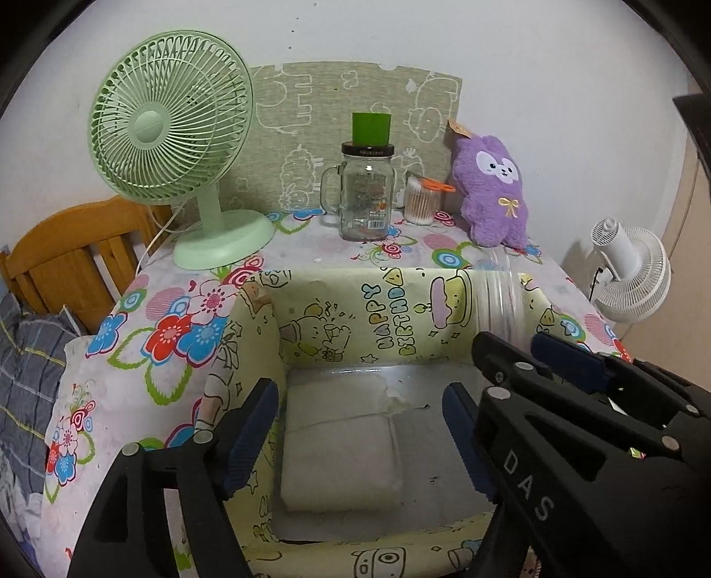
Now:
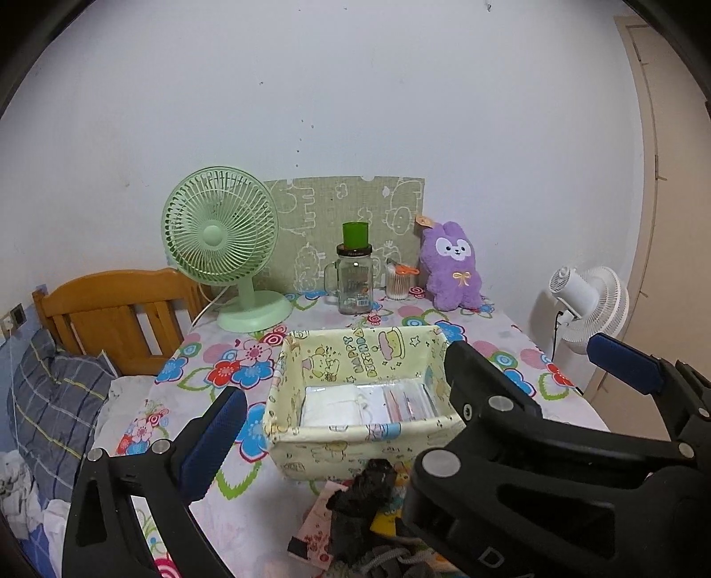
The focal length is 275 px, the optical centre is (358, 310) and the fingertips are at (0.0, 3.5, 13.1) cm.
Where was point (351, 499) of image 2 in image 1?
out of view
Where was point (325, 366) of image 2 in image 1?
[322, 338]
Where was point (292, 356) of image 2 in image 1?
[256, 325]
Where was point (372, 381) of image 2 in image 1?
[404, 360]
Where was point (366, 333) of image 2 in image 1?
[408, 279]
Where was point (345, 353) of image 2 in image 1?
[362, 316]
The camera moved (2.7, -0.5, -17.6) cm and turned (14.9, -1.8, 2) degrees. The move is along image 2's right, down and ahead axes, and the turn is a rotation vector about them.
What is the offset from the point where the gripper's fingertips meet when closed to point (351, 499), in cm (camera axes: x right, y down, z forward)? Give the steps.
Same point in image 1: out of view, so can't triangulate
Depth by eye: about 18.7 cm
Right of the camera: about -0.6 cm
Down from the camera: about 15.5 cm
Offset = (right, down, depth) - fingertips = (-0.6, 15.5, 18.7) - (0.0, 3.5, 13.1) = (-0.6, 12.0, 5.6) cm
Would the fingertips close on that exact spot? no
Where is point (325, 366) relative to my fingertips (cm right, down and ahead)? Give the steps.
Same point in image 1: (322, 338)
Lens distortion: small
With the camera's turn undone = (322, 338) rotated by (-14.9, 1.8, -2) degrees = (331, 415)
Disparity in y = 415 - 366 = 49 px
Pixels from centre = 415 - 310 = 105 px
Depth = (focal length * move down - pixels from centre * move ahead) / disparity = (275 * (-0.5) - 105 * (-17.6)) / 49 = (-137.5 - (-1848)) / 49 = 1710.5 / 49 = 34.9 cm
Right of the camera = (x - centre x) * depth / focal length = (325 - 358) * 34.9 / 275 = -4.2 cm
Down from the camera = (y - centre y) * depth / focal length = (366 - 310) * 34.9 / 275 = 7.1 cm
Offset = (right, down, depth) - fingertips = (-4.2, 7.1, 34.9) - (0.0, 3.5, 13.1) = (-4.2, 3.6, 21.8) cm
Would the fingertips close on that exact spot? no
